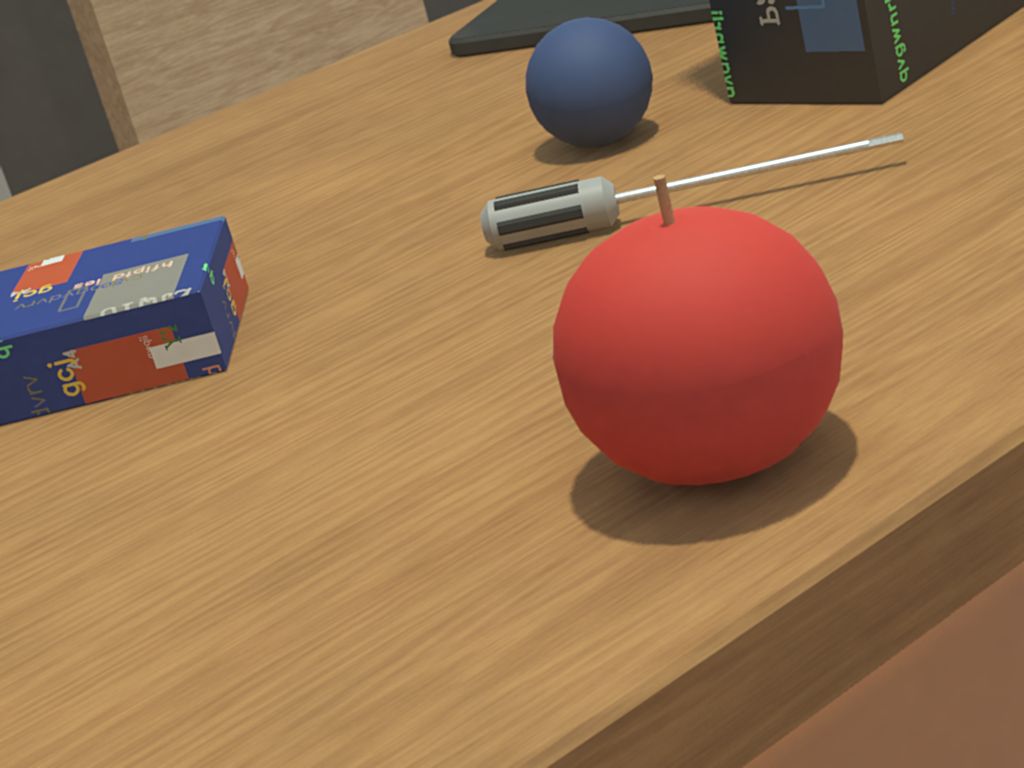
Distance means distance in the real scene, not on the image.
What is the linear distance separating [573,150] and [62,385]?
20.0cm

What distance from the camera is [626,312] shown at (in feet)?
1.20

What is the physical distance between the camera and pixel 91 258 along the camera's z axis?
0.56 m

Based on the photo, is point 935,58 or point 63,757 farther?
point 935,58

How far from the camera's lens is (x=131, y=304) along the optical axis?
0.52 m

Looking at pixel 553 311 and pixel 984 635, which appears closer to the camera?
pixel 553 311

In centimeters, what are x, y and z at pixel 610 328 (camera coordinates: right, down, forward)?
(2.0, -1.1, 36.8)

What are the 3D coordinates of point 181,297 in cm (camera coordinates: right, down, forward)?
(-9.1, -2.4, 51.4)

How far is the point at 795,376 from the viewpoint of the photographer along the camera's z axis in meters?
0.37

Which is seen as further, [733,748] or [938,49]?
[938,49]

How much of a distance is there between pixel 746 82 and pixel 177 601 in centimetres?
30.7

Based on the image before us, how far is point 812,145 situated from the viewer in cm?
57.6

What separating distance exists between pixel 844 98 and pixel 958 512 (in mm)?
258

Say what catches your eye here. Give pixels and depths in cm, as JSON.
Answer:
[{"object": "screwdriver", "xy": [602, 203], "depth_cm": 54.3}]

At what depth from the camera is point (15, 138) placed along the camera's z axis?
13.385ft

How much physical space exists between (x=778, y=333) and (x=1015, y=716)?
139.6 centimetres

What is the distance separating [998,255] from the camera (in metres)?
0.47

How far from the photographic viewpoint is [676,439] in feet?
1.21
